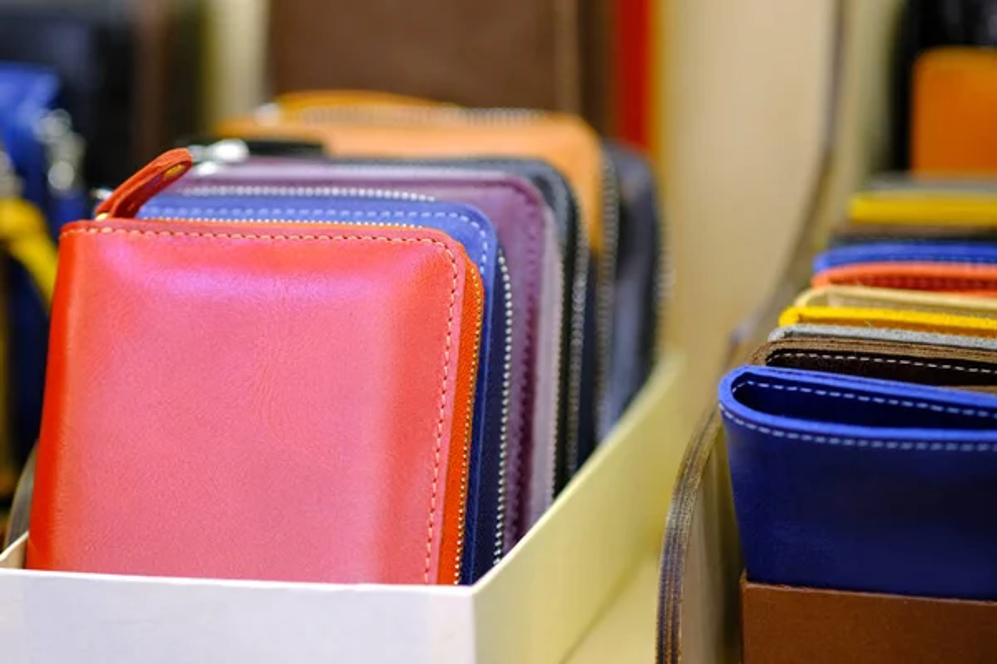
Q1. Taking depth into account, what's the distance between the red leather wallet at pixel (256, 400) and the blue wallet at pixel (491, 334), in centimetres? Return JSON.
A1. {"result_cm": 6.3}

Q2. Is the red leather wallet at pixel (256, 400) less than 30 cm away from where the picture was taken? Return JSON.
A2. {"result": false}

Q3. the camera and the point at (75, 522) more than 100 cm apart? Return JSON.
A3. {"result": false}

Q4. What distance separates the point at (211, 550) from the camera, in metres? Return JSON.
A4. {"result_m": 0.559}

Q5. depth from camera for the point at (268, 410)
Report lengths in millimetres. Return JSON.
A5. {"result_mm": 559}

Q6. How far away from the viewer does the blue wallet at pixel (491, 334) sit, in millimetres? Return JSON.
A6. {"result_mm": 574}

